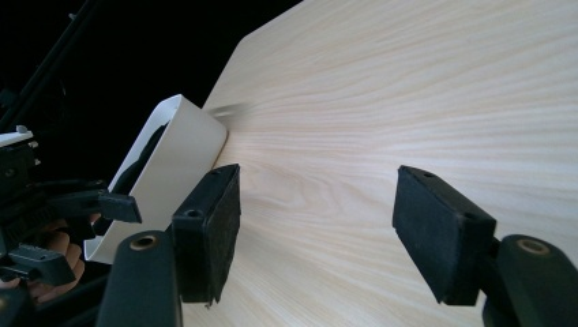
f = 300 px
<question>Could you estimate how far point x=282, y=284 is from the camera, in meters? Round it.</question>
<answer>0.25 meters</answer>
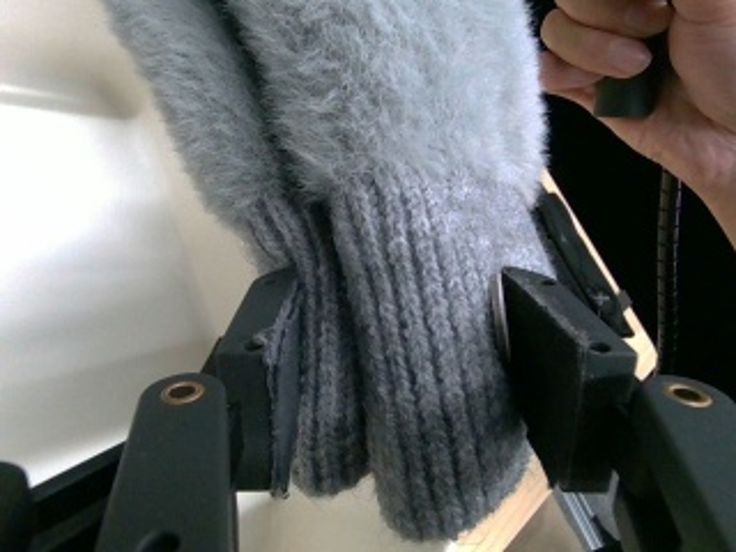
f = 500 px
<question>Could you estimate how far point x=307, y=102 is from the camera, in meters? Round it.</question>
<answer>0.09 meters</answer>
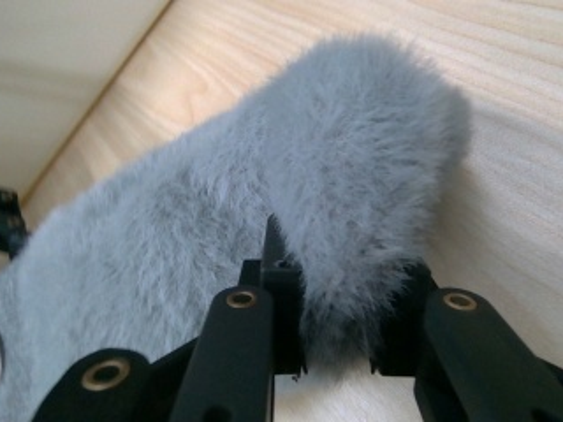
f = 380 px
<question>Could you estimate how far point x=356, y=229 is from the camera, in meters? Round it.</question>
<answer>0.08 meters</answer>
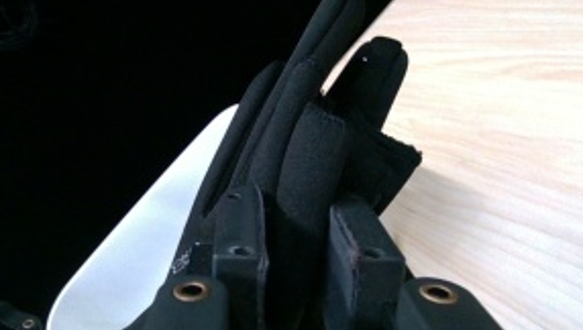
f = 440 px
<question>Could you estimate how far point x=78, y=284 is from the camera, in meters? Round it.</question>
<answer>0.40 meters</answer>
